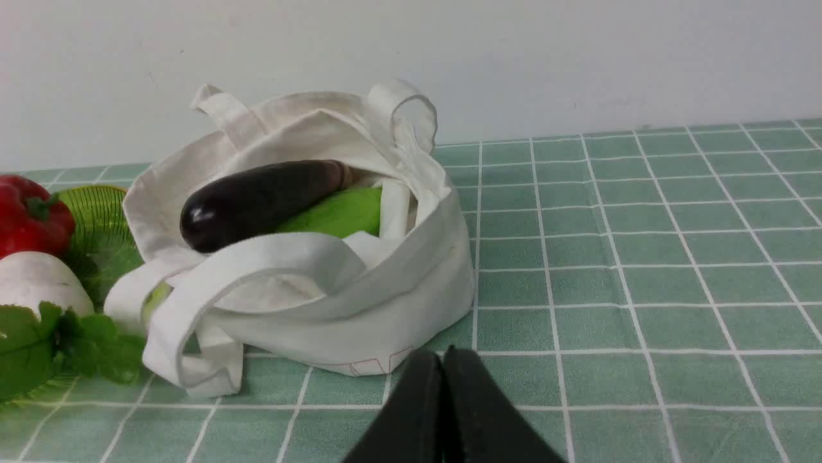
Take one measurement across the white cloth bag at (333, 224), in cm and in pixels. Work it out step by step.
Actual size: about 19.3 cm
Opposite edges: (140, 251), (460, 207)
Size in the image = sqrt((460 - 140)^2 + (251 - 207)^2) = 323 px
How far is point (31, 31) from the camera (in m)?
0.540
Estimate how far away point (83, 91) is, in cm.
57.8
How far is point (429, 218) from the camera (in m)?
0.325
